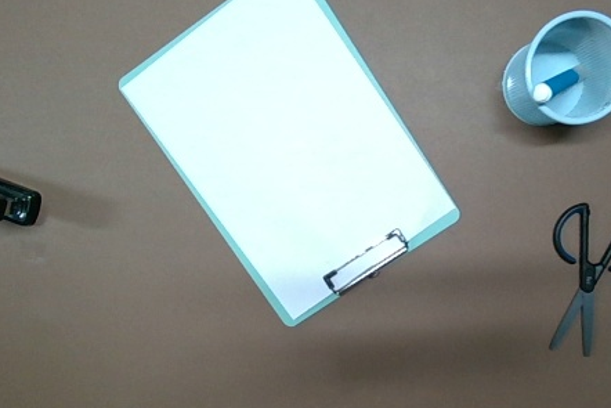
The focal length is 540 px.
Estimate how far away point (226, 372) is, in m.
0.592
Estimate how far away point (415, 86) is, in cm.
53.7
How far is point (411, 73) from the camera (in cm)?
53.5
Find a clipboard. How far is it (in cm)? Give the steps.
Location: (264, 107)
Edge pixels: (205, 18), (375, 273)
Size in pixels = sqrt((375 - 205)^2 + (273 - 18)^2) = 306 px
Physical size: about 30.8 cm
Distance from the camera = focal length * physical size / size in pixels = 540 * 30.8 / 306 = 54.4 cm
